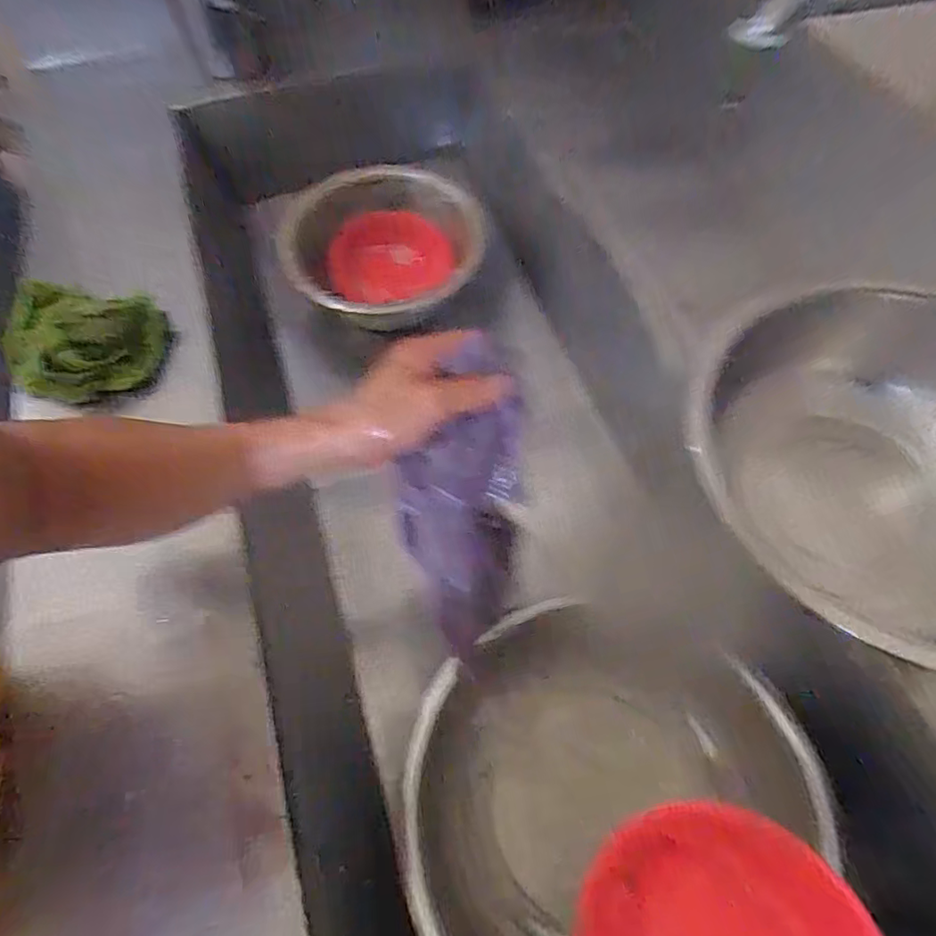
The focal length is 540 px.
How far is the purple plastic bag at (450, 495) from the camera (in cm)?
43.8
